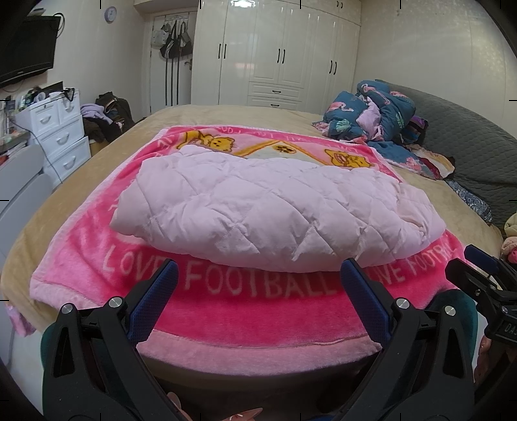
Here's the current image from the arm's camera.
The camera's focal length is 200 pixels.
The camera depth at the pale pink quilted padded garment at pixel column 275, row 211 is 25.4 centimetres.
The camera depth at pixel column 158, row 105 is 285.5 centimetres.
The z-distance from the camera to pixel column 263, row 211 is 25.2 centimetres.
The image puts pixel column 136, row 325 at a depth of 6.0 centimetres.
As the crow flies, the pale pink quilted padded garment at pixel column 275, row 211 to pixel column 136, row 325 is 21.1 centimetres.
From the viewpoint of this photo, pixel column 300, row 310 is 24.9 centimetres away.
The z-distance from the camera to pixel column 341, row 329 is 22.7 centimetres.
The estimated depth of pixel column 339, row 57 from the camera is 220.1 centimetres.
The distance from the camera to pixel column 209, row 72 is 221.6 centimetres.
